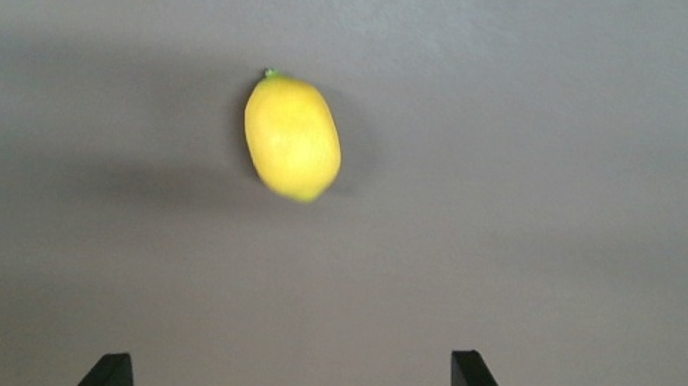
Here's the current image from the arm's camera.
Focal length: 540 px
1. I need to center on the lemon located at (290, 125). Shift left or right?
left
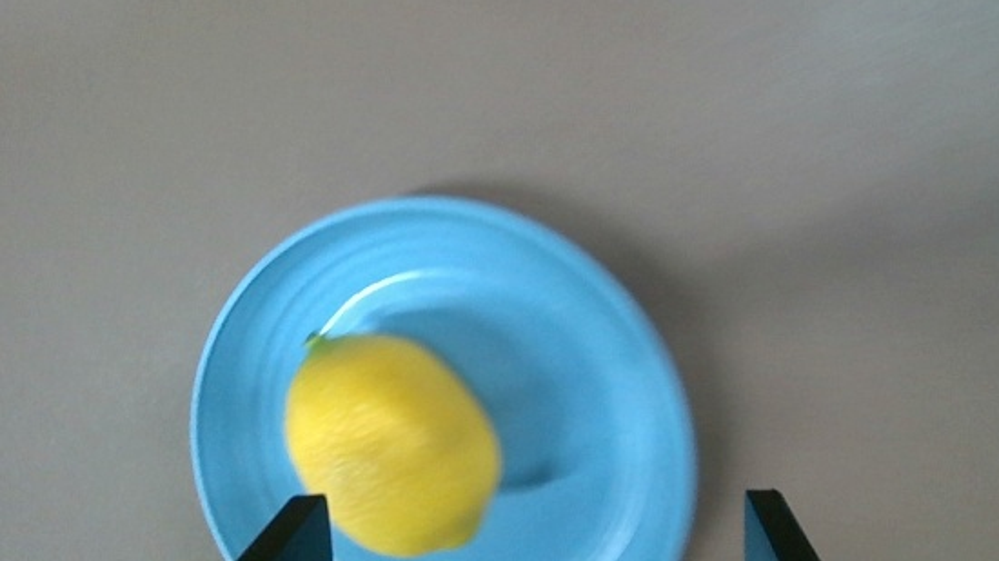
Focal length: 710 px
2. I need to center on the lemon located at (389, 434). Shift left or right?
left
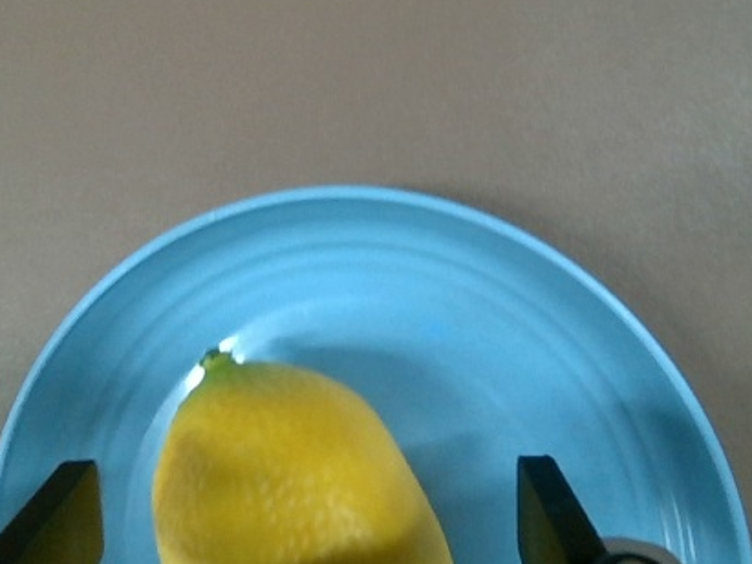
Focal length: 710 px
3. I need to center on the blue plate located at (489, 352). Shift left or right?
right
